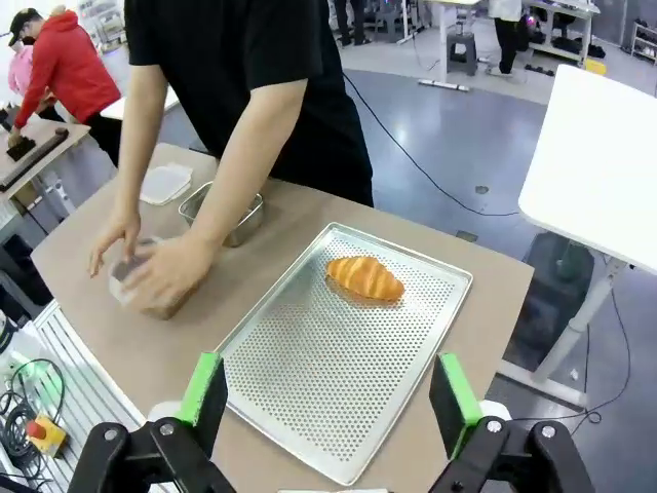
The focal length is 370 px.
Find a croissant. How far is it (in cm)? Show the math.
Position in the image: (363, 276)
Opposite edges: (333, 260), (402, 292)
Apparent span = √((402 - 333)² + (292 - 260)²) = 76 px
Actual span ≈ 13.3 cm
Depth = focal length × actual span / apparent span = 370 × 13.3 / 76 = 64.8 cm
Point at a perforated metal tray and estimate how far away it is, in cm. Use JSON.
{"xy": [326, 365], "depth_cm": 56.0}
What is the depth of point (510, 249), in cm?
177.3
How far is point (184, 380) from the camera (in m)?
0.570
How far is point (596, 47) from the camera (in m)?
3.645
